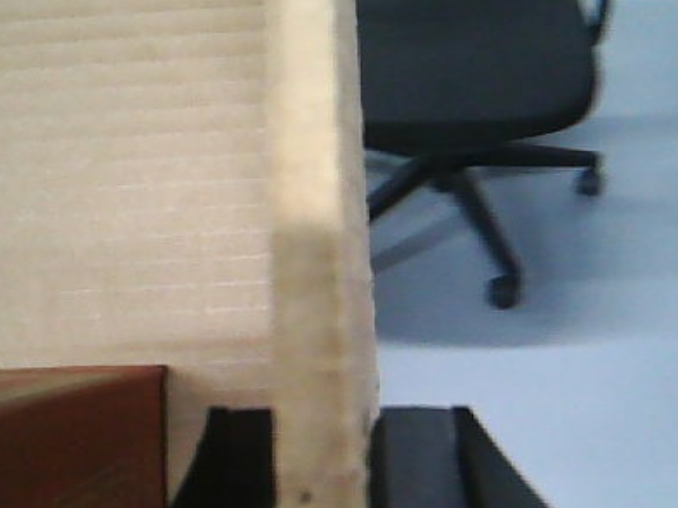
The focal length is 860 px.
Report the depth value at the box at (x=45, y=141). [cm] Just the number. 26.8
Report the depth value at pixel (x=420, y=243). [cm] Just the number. 131.5
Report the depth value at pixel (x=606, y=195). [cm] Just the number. 137.2
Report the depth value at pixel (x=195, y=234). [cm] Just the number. 26.8
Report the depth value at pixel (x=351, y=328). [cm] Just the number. 7.6
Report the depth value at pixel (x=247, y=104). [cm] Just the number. 26.9
